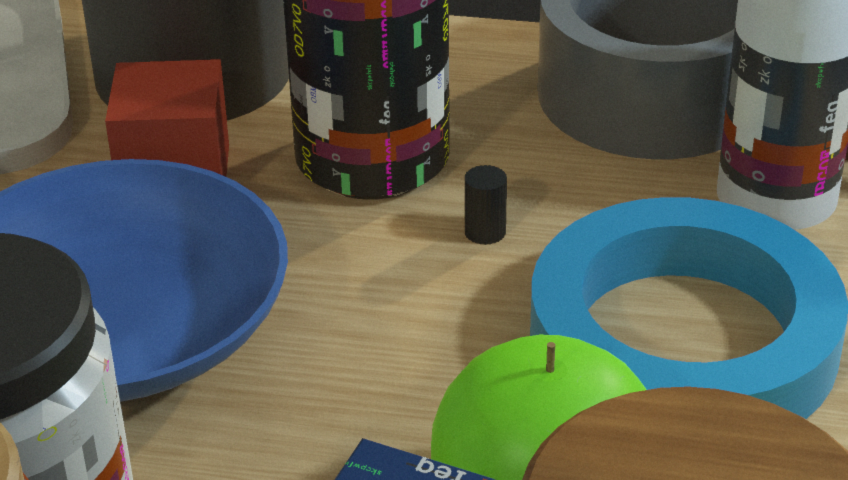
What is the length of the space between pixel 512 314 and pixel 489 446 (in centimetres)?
13.8

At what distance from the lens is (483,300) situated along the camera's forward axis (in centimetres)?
64.6

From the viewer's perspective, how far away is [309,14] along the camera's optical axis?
64.5 cm

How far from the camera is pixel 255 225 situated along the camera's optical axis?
645mm

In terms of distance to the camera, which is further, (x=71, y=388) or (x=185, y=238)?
(x=185, y=238)

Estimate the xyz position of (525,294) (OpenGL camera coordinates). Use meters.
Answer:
(0.038, -0.021, -0.648)

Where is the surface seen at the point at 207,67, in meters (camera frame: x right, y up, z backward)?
(-0.088, 0.070, -0.698)

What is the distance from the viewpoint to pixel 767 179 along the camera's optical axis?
66.4cm

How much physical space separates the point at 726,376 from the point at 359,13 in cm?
19.1

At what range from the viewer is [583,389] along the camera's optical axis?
0.511 metres

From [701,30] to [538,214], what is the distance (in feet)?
0.463

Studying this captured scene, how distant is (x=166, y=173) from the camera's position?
0.665m

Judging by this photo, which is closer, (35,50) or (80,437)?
(80,437)

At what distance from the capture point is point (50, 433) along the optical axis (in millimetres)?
444

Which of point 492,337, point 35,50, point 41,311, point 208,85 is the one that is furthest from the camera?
point 35,50

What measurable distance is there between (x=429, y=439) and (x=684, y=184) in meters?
0.180

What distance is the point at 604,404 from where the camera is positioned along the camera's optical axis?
0.396m
